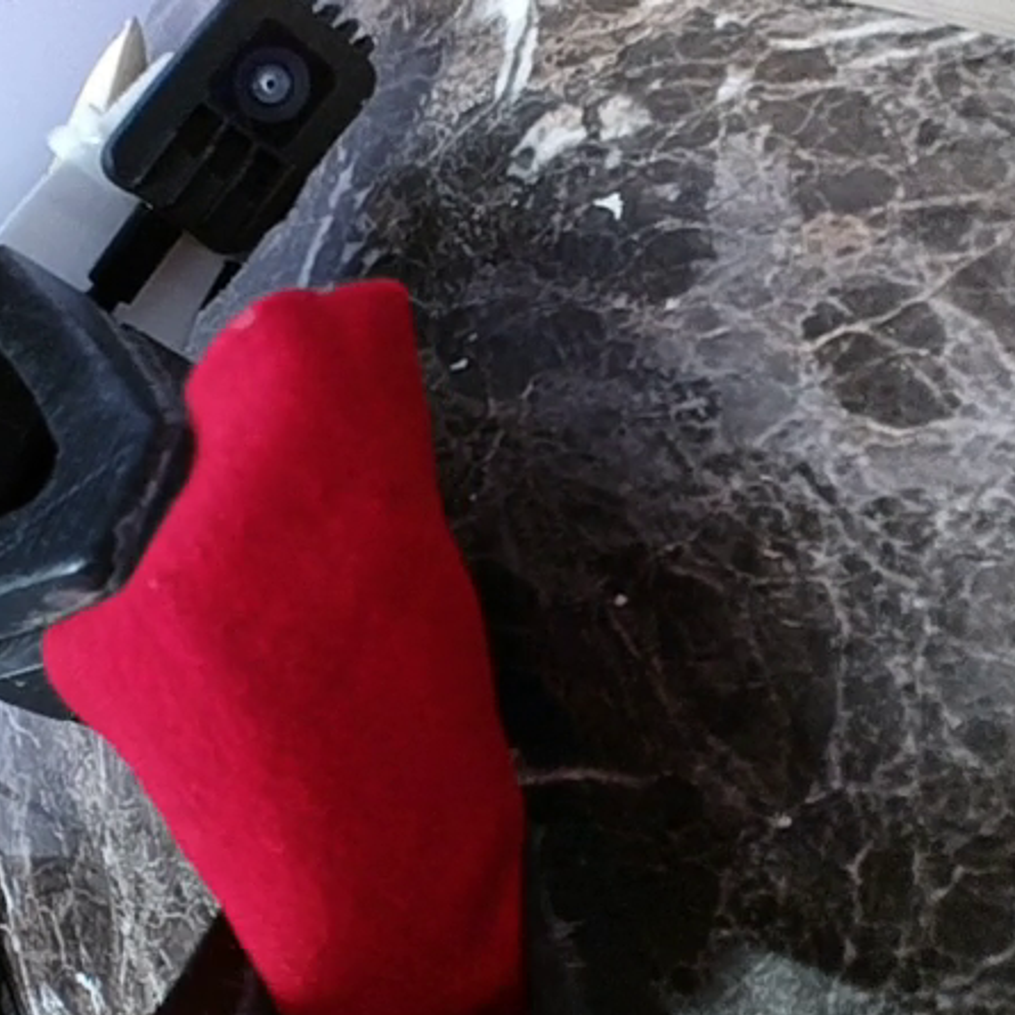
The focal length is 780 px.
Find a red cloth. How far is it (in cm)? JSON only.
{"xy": [286, 674], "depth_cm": 6.3}
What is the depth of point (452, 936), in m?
0.068
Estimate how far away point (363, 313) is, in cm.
7.1
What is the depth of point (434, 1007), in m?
0.067
